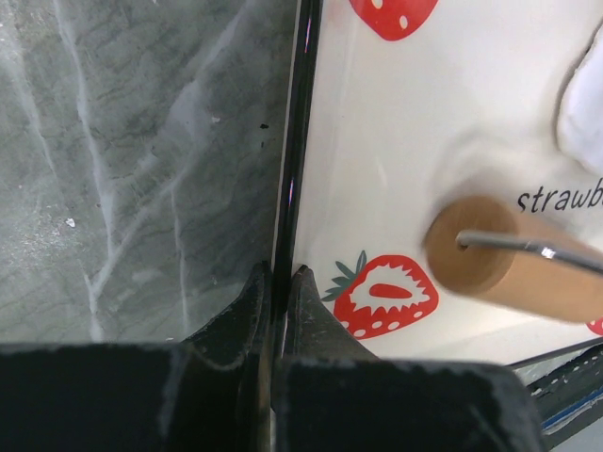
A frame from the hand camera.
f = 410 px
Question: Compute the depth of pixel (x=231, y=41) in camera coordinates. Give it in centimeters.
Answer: 11.3 centimeters

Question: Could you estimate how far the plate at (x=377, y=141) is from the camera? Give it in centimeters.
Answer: 14.3 centimeters

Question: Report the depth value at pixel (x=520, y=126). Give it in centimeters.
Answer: 16.5 centimeters

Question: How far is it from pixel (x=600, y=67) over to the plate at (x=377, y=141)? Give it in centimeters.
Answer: 10.1 centimeters

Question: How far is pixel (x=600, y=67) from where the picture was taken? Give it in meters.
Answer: 0.161 meters

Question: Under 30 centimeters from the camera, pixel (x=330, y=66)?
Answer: yes

